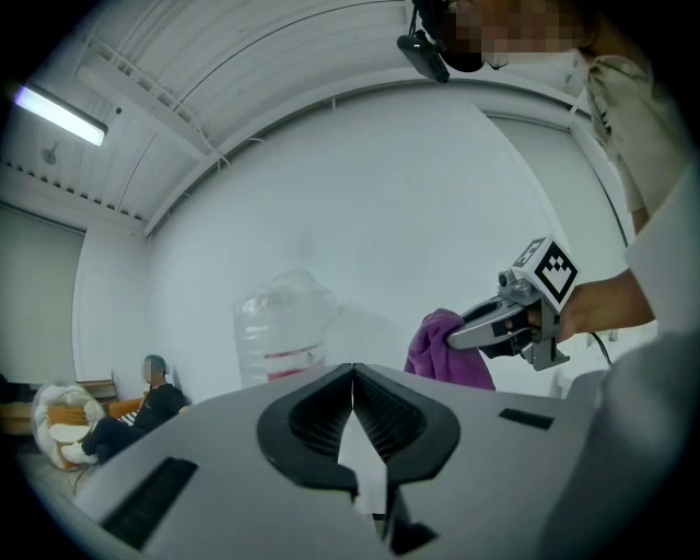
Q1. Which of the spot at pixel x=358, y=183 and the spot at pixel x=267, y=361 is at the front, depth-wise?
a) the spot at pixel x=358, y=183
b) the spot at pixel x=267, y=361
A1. b) the spot at pixel x=267, y=361

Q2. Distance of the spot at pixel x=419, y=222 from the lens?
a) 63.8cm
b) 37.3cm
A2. a) 63.8cm

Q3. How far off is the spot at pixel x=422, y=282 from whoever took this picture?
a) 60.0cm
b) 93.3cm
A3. a) 60.0cm

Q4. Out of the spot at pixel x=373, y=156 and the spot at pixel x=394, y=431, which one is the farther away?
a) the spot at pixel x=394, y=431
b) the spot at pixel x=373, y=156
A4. b) the spot at pixel x=373, y=156

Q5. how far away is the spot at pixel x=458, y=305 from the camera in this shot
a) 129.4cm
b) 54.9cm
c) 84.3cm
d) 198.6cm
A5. b) 54.9cm

